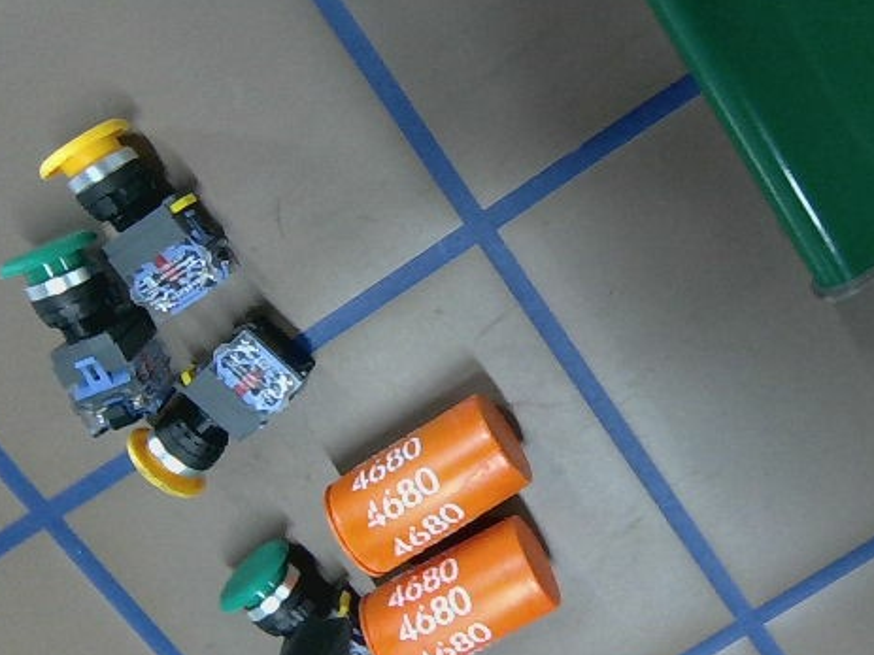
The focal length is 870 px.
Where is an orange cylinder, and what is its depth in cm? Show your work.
Pixel: (463, 461)
Edge pixels: (398, 441), (455, 530)
Size in the image = √((455 - 398)² + (530 - 441)²) = 106 px
True size ≈ 4.5 cm
Distance from the camera = focal length × true size / size in the image = 870 × 4.5 / 106 = 36.9 cm
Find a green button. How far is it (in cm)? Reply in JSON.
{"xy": [257, 578], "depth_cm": 38.2}
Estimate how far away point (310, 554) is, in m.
0.41
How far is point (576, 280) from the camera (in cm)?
39.3
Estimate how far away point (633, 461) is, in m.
0.42
